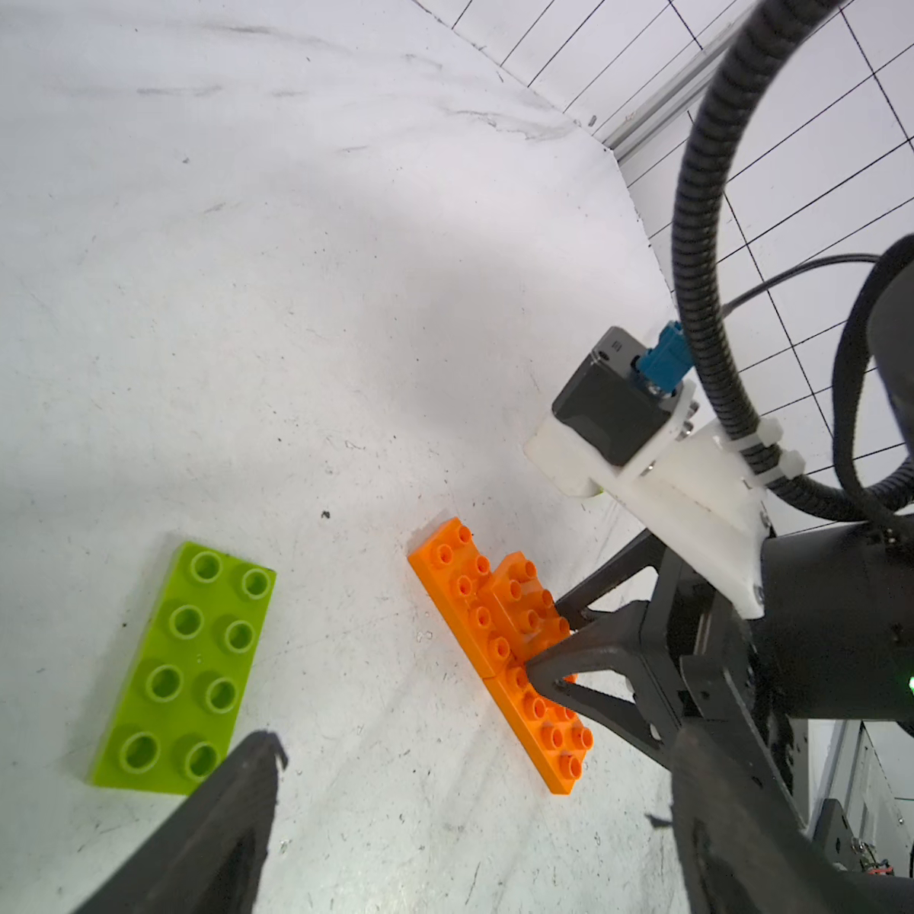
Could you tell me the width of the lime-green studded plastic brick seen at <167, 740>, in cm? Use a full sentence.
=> To fit around the lime-green studded plastic brick seen at <167, 740>, the fingers should spread 3.0 cm.
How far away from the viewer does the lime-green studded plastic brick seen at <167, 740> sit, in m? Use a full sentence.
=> The depth of the lime-green studded plastic brick seen at <167, 740> is 0.140 m.
